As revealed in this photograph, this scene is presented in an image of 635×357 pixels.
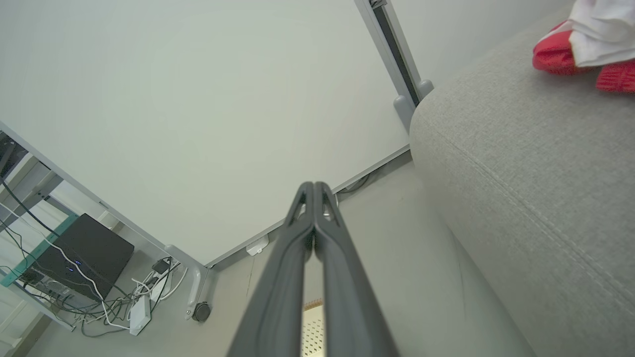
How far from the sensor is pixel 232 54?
600 millimetres

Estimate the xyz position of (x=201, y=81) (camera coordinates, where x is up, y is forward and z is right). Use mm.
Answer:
(249, 625, -295)

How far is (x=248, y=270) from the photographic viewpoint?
3.020ft

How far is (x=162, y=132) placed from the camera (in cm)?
68.3

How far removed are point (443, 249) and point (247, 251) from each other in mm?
710

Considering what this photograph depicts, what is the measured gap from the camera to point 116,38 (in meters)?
0.554

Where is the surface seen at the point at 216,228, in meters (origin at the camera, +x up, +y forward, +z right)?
(-0.189, 0.883, -0.362)

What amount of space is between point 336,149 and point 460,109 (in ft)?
1.508

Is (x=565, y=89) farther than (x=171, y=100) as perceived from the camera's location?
No

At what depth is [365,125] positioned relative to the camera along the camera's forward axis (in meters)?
0.735

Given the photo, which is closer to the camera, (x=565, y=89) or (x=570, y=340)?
(x=570, y=340)

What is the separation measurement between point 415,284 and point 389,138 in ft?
1.409

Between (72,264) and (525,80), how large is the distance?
7.330 ft

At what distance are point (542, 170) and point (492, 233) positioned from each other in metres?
0.076

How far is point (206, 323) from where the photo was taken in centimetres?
84.4

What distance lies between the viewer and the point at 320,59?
626 mm

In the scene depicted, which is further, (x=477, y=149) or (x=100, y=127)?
(x=100, y=127)

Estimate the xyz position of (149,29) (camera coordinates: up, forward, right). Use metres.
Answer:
(0.350, 0.553, -0.390)

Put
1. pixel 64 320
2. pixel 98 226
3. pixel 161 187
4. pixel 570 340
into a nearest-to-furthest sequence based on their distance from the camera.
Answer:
1. pixel 570 340
2. pixel 161 187
3. pixel 64 320
4. pixel 98 226

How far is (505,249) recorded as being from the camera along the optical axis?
227 mm

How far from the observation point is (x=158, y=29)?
1.823ft

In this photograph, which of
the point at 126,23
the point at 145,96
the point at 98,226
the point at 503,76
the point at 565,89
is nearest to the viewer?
the point at 565,89

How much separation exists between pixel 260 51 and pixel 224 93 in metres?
0.147
